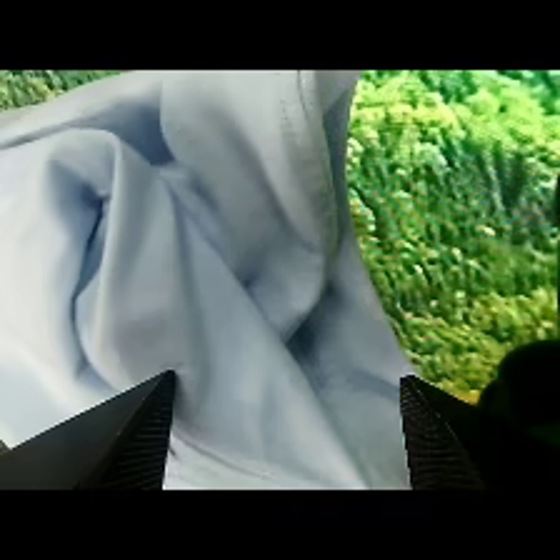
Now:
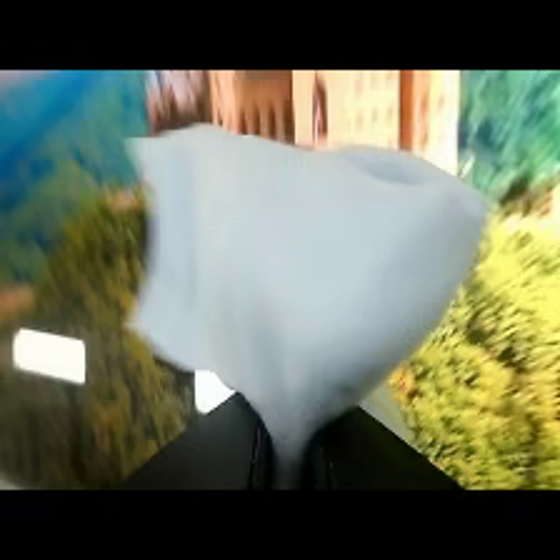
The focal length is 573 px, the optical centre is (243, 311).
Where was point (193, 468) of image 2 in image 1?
on the gripper
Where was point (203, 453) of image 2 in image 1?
on the gripper
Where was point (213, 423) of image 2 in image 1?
on the gripper
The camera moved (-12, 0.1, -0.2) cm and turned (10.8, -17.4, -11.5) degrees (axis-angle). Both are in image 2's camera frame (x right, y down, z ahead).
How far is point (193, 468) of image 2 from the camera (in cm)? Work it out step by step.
In image 1: it moves with the camera, so can't triangulate
Depth ≈ 10.4 cm
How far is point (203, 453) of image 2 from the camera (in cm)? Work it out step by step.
In image 1: it moves with the camera, so can't triangulate
Depth ≈ 11.0 cm
